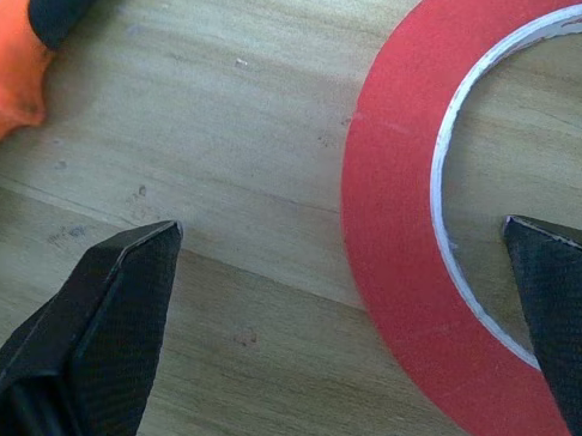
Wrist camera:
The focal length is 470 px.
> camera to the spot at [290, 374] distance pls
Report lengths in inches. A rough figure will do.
Its depth is about 4 in.
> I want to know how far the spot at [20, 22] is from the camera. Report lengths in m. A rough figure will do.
Its depth is about 0.10 m.
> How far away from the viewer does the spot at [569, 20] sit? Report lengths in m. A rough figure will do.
About 0.10 m.
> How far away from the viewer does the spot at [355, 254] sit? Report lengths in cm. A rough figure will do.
Maybe 10 cm.
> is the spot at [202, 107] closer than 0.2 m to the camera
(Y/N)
Y.
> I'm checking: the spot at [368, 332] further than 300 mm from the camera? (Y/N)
N.
